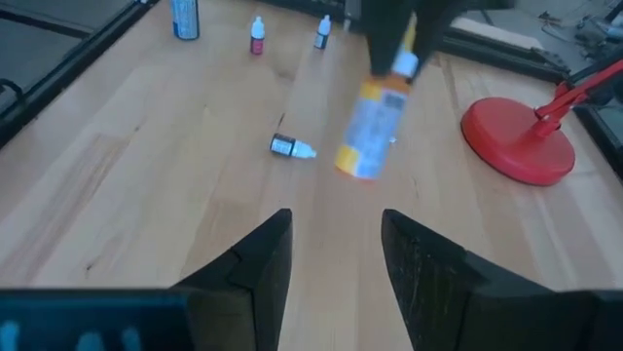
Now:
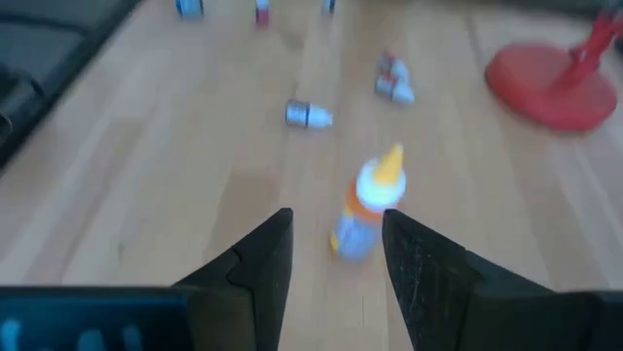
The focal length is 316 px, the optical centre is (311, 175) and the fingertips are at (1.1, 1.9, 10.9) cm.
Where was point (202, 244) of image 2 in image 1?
[178, 265]
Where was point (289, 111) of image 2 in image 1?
[274, 143]
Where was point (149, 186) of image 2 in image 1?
[126, 204]
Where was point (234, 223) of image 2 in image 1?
[210, 248]
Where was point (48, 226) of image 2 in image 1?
[13, 239]
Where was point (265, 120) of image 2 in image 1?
[249, 149]
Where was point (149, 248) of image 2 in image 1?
[121, 267]
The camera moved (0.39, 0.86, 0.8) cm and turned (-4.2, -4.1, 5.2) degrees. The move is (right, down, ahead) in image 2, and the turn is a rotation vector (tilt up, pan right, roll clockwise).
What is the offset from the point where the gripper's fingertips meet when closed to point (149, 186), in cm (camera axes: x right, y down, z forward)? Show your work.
Match in image 1: (126, 204)
Lens distortion: small
Corrected for the turn = (126, 204) rotated by (4.2, 4.1, -5.2) degrees = (158, 195)
Parallax in x = 158 - 149 = 9 px, too small to triangulate
Depth by eye ≈ 26.9 cm
Right of the camera = (x - centre x) × depth / focal length = (149 - 311) × 26.9 / 316 = -13.8 cm
Down from the camera = (y - centre y) × depth / focal length = (186 - 175) × 26.9 / 316 = 0.9 cm
Offset = (right, down, depth) - fingertips = (-13.8, 0.9, 26.9) - (1.1, 1.9, 10.9) = (-14.9, -1.0, 16.0) cm
Is that point where the fingertips would close? no
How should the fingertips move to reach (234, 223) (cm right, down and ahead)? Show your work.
Match in image 1: (210, 248)
Lens distortion: small
Corrected for the turn = (210, 248) rotated by (4.2, 4.1, -5.2) degrees = (241, 230)
Parallax in x = 241 - 234 = 7 px, too small to triangulate
Depth by eye ≈ 25.8 cm
Right of the camera = (x - centre x) × depth / focal length = (234 - 311) × 25.8 / 316 = -6.3 cm
Down from the camera = (y - centre y) × depth / focal length = (223 - 175) × 25.8 / 316 = 3.9 cm
Offset = (right, down, depth) - fingertips = (-6.3, 3.9, 25.8) - (1.1, 1.9, 10.9) = (-7.4, 2.0, 14.9) cm
Is that point where the fingertips would close? no
